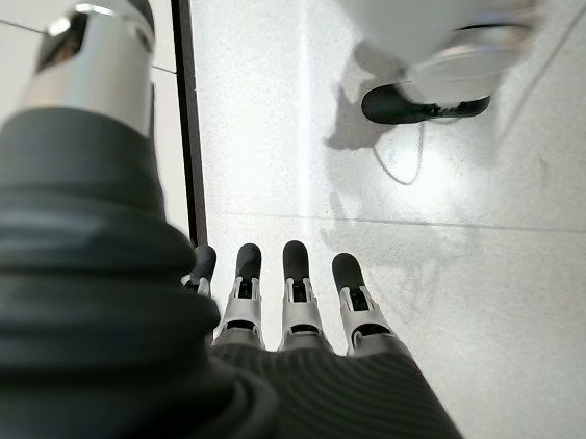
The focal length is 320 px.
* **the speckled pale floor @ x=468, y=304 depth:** 0.570 meters.
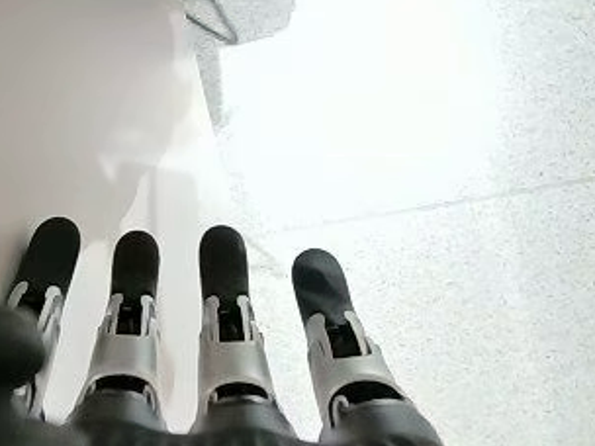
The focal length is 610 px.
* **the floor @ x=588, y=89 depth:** 0.604 meters.
